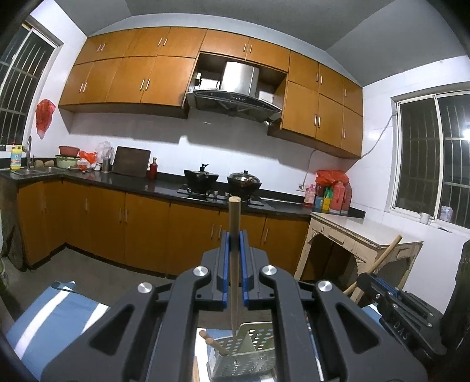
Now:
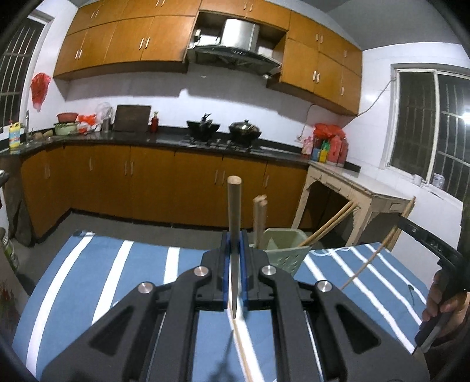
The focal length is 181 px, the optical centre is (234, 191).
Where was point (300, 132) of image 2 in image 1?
[303, 181]
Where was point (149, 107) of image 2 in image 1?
[148, 152]
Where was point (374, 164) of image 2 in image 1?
[379, 208]
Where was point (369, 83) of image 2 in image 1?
[370, 121]
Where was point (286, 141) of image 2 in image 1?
[287, 191]
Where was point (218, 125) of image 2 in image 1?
[216, 176]
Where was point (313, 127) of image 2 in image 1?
[315, 175]
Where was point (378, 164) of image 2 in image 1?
[383, 208]
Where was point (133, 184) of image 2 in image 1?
[127, 232]
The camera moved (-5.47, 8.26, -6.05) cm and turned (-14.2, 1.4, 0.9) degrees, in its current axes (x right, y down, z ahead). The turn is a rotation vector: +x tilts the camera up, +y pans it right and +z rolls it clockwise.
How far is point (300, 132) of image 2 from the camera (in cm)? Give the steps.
Match in image 1: (303, 181)
Lens distortion: too large to triangulate
Estimated depth ≈ 204.4 cm
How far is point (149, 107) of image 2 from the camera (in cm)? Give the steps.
Match in image 1: (148, 152)
Lens distortion: too large to triangulate
Estimated depth ≈ 160.8 cm
